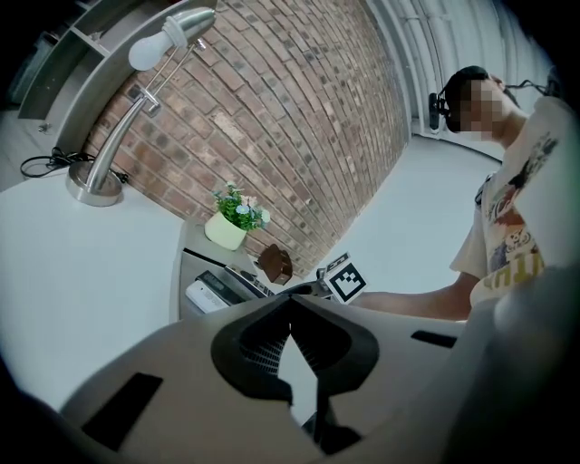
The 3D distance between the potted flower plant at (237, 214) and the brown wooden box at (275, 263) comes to 30.9 centimeters.
